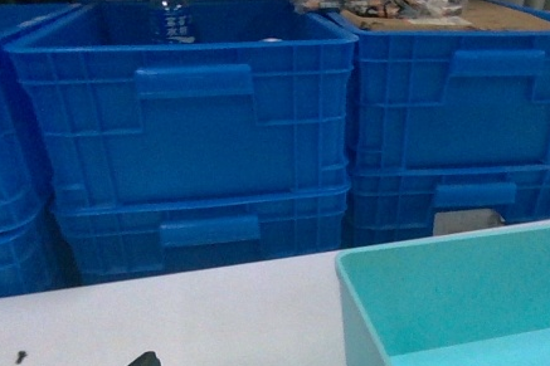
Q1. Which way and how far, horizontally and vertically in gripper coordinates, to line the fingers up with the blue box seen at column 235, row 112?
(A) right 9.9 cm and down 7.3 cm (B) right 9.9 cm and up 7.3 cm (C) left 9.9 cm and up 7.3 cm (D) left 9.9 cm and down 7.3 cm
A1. (D)

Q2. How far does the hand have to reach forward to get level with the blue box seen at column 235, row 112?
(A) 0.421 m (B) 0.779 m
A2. (A)

